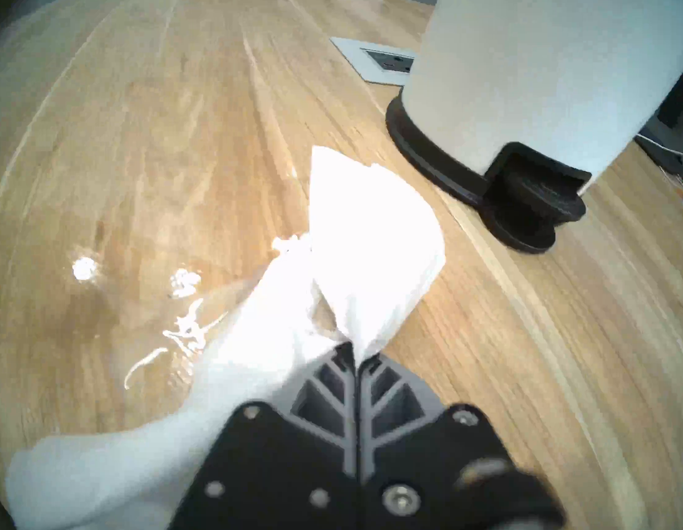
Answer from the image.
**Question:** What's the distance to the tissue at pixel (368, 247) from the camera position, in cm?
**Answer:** 12.7 centimeters

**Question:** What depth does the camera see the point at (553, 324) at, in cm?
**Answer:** 15.3 centimeters

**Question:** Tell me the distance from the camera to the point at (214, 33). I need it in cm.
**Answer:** 28.1 centimeters

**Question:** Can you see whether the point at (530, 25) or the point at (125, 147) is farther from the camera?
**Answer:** the point at (125, 147)

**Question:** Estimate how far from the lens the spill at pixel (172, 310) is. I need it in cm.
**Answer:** 11.4 centimeters

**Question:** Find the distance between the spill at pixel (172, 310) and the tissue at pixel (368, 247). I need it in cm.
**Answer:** 8.2 centimeters

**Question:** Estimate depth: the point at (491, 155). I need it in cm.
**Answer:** 17.3 centimeters

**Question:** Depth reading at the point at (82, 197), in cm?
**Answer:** 13.3 centimeters

